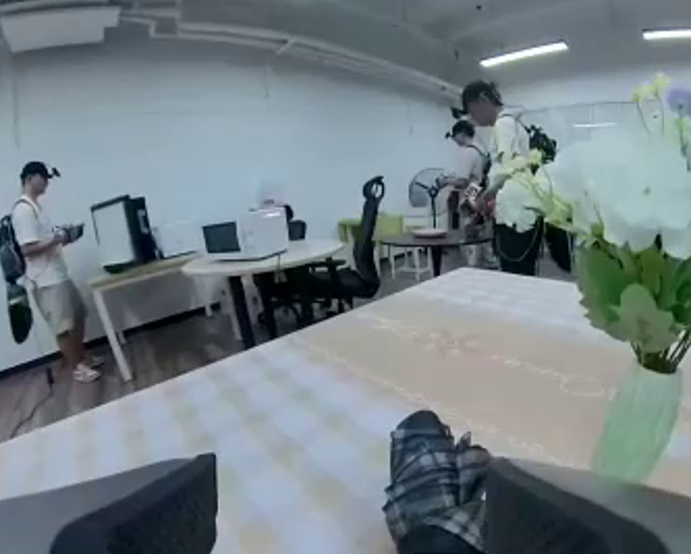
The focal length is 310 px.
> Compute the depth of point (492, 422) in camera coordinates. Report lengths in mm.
Roughly 319 millimetres from the viewpoint.
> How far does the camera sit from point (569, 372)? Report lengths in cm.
Roughly 38.7 centimetres.
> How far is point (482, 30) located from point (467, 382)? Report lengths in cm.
That's roughly 637.8 centimetres.
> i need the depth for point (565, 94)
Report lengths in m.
Around 4.455 metres.
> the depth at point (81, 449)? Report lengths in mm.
Around 304 millimetres.
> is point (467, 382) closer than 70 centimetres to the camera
Yes.
